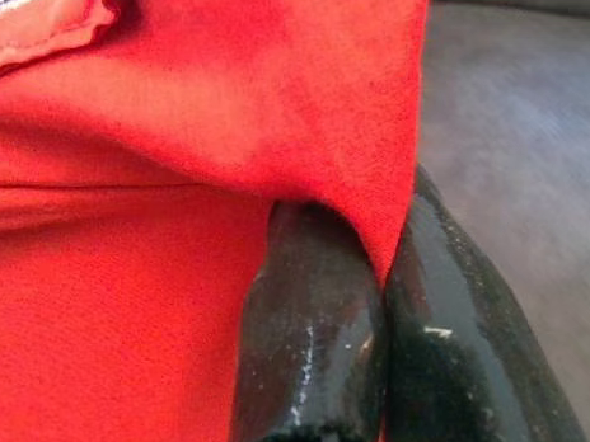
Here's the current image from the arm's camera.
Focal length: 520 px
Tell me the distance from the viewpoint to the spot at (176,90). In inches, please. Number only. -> 2.8
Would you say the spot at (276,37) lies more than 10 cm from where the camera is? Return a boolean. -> False
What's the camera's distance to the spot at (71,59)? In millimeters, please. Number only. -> 75
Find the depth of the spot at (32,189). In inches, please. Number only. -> 3.7
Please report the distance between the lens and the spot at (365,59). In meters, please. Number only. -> 0.060
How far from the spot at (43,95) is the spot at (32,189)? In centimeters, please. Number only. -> 2.4
